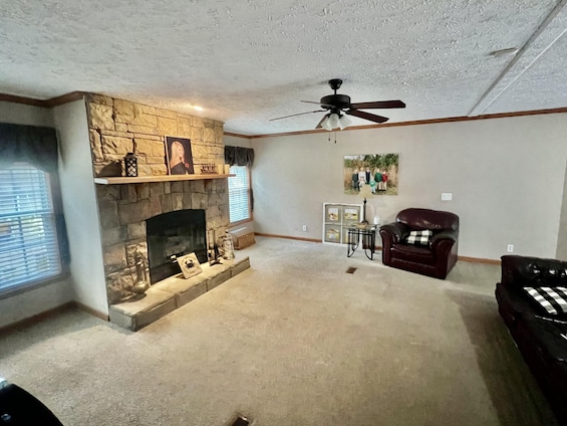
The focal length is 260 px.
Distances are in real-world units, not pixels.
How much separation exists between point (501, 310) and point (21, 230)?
16.9 feet

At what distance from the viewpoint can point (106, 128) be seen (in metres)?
2.88

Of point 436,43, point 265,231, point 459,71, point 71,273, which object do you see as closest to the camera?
point 436,43

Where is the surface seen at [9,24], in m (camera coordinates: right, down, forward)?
(-1.46, -1.01, 1.44)

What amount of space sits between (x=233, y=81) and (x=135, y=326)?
265 centimetres

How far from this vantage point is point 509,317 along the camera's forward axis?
2307 mm

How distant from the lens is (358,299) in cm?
324

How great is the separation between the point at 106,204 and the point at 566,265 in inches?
186

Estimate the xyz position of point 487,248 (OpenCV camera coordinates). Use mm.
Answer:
(3447, 592, 4228)

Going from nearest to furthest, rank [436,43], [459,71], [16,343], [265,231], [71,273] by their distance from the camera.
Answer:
[436,43], [459,71], [16,343], [71,273], [265,231]

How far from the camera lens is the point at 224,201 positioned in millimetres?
4508

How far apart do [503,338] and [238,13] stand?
3375 millimetres

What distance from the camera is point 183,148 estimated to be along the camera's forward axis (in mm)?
3673

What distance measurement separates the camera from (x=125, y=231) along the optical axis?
10.3 ft

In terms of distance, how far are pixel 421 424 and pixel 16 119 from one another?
178 inches

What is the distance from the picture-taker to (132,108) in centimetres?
310

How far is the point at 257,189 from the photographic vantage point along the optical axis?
20.9 ft

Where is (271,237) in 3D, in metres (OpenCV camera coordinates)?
(-0.26, 0.58, 6.36)

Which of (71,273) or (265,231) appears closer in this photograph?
(71,273)

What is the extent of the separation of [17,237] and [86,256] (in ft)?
2.18

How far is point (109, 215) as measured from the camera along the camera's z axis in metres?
2.98

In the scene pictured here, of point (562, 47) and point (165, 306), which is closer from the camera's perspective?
point (562, 47)

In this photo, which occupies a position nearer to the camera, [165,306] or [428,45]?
[428,45]
